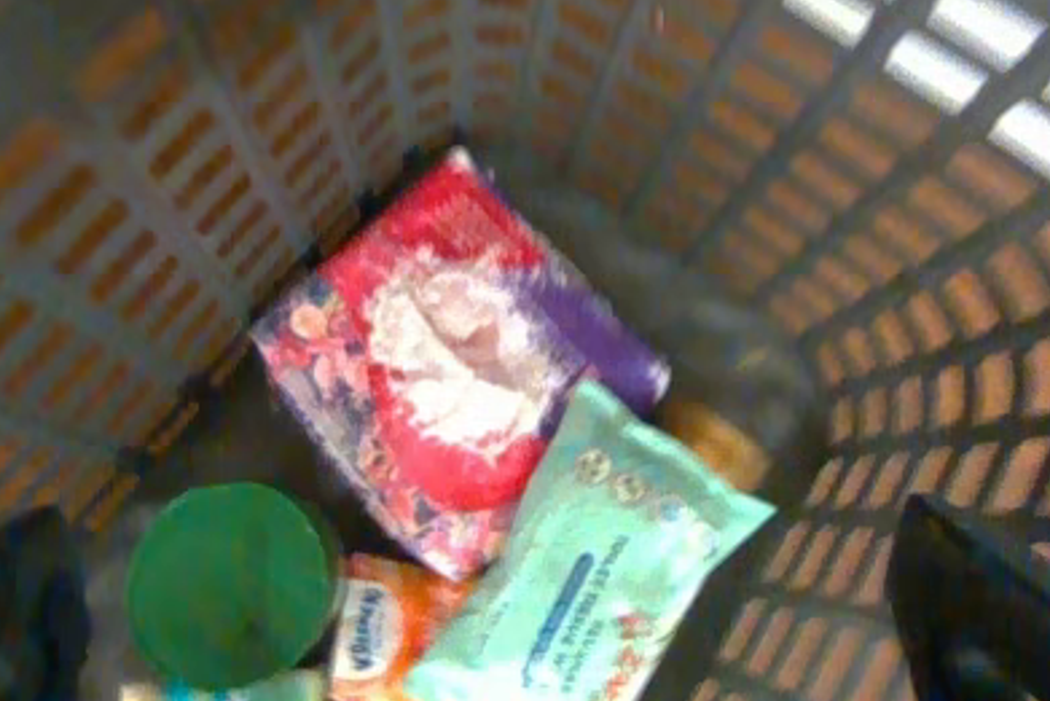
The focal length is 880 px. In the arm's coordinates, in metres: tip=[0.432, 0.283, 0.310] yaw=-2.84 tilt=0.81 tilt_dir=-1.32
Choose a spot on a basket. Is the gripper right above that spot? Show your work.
Basket: pixel (922, 81)
Going straight down, the gripper lands at: (458, 559)
Offset right in the image ≈ 0.135 m
Offset up in the image ≈ 0.133 m
Image right, in the arm's axes = (cos(yaw), sin(yaw)) = (cos(-2.84), sin(-2.84)) = (-0.955, -0.297)
Image up, in the arm's axes = (-sin(yaw), cos(yaw)) = (0.297, -0.955)
Move = offset right · image right + offset up · image up = 0.135 · (-0.955, -0.297) + 0.133 · (0.297, -0.955) = (-0.089, -0.167) m
New position = tip + move = (0.432, 0.283) + (-0.089, -0.167) = (0.343, 0.116) m
Length of the move = √((-0.089)² + (-0.167)²) = 0.189 m
Lined up (within 0.02 m)? 0.189 ≥ 0.02, so no
